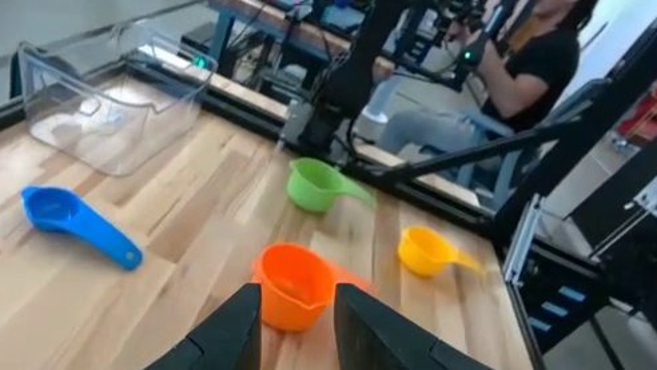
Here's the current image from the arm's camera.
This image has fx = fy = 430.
Compute the lateral displacement of the basket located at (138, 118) from the center of the fingertips. 157 mm to the left
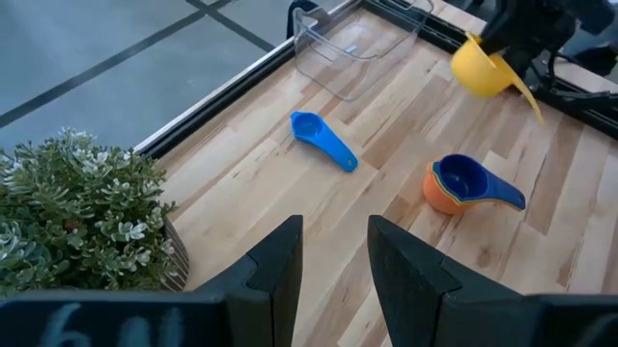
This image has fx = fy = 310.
Compute the lateral displacement of the yellow cup from the center of the fingertips. 184 mm to the right
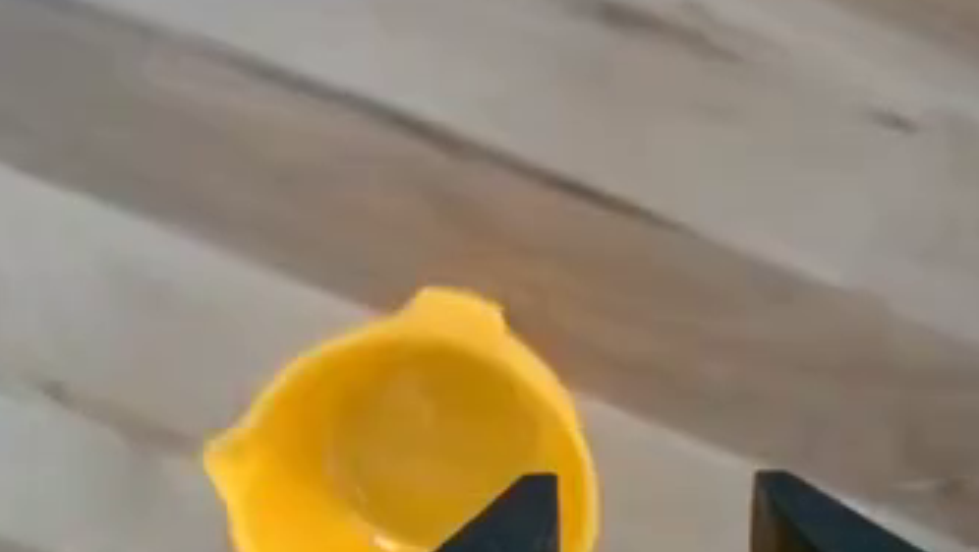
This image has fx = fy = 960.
Compute the lateral displacement of the yellow cup from the center of the fingertips. 46 mm to the left
